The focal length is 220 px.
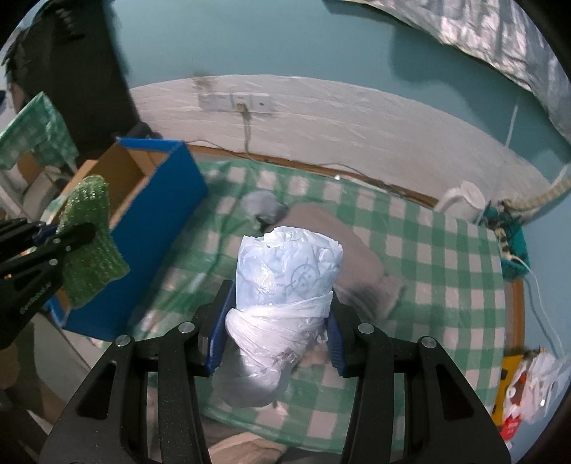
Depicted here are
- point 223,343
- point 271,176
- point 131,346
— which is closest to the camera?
point 131,346

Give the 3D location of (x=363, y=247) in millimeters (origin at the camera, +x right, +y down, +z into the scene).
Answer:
(113, 22, 270)

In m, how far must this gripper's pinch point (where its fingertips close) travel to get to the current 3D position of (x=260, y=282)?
0.05

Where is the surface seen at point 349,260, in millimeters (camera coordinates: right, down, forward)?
(90, 36, 259)

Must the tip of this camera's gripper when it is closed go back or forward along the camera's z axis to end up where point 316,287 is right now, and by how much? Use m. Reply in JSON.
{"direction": "back", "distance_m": 0.043}

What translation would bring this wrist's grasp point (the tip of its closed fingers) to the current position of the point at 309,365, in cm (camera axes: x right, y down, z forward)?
(4.0, 12.9, 10.5)

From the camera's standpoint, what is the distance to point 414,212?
331mm

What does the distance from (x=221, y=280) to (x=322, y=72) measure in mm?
671

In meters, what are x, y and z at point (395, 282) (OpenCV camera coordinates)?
(0.142, 0.062, 0.232)

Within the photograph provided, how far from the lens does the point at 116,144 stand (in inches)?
13.51

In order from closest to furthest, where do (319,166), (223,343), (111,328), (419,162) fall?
1. (223,343)
2. (111,328)
3. (419,162)
4. (319,166)

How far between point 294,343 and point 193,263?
25.3cm

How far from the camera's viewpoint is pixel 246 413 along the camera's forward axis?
7.39 inches

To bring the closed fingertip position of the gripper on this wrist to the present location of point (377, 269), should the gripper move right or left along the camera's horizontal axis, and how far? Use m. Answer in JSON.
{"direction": "right", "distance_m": 0.121}

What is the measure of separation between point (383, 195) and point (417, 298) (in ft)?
0.59

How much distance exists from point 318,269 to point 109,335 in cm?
31.8

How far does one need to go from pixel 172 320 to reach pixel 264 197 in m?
0.21

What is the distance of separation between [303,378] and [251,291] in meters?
0.21

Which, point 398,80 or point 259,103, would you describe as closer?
point 398,80

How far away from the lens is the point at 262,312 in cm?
8.2

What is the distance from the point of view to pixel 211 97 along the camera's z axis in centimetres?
76.9

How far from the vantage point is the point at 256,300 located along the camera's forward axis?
0.279ft

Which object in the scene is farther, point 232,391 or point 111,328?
point 111,328

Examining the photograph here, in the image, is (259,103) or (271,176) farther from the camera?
(259,103)

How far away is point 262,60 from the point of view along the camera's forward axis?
0.58 meters

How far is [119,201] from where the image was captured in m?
0.40

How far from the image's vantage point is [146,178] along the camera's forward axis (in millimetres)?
425
